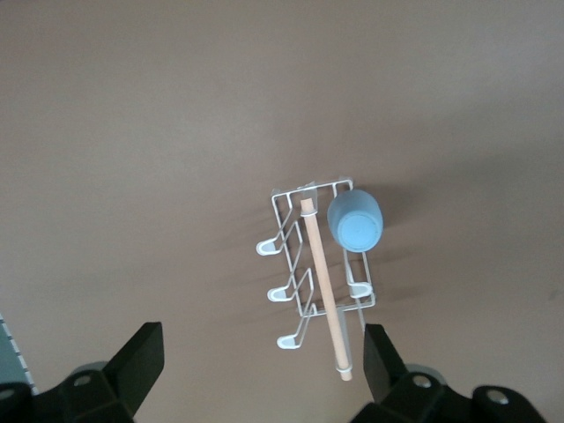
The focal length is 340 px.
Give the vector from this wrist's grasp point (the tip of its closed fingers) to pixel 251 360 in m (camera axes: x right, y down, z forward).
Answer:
(-0.055, 0.222, 0.501)

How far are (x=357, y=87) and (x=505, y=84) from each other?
21.9 centimetres

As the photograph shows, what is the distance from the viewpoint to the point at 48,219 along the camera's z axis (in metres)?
0.634

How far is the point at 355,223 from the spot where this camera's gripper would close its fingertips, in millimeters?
271

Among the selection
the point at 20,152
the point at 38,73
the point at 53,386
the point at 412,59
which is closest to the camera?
the point at 412,59

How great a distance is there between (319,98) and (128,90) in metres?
0.317

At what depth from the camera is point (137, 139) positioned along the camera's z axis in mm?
582

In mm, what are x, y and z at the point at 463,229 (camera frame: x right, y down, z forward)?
(298, 24, 564)

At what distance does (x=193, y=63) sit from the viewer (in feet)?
1.785

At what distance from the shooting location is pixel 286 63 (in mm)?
530

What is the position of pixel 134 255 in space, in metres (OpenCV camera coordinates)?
(-0.281, 0.074, 0.635)

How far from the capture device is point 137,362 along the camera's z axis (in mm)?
124

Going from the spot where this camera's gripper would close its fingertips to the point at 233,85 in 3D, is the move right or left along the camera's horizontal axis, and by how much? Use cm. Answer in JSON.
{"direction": "left", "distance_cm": 7.2}

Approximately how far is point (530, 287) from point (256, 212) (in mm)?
485

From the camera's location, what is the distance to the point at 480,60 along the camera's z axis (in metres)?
0.502

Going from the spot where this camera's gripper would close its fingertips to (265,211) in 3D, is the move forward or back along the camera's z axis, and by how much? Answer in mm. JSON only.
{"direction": "forward", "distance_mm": 426}

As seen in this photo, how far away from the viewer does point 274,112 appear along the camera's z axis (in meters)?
0.549

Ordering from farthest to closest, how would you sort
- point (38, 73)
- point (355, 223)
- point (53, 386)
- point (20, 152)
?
point (53, 386), point (20, 152), point (38, 73), point (355, 223)

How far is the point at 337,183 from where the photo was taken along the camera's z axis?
56.2 centimetres

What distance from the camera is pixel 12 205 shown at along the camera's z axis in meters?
0.634

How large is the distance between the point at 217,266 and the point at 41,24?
49.2 centimetres

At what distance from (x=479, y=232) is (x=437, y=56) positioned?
28.7 centimetres

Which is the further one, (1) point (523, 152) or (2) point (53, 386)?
(2) point (53, 386)

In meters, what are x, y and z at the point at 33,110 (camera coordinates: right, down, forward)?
(-0.435, -0.182, 0.587)

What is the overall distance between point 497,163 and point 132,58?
1.994ft

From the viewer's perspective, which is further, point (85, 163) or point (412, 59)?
point (85, 163)
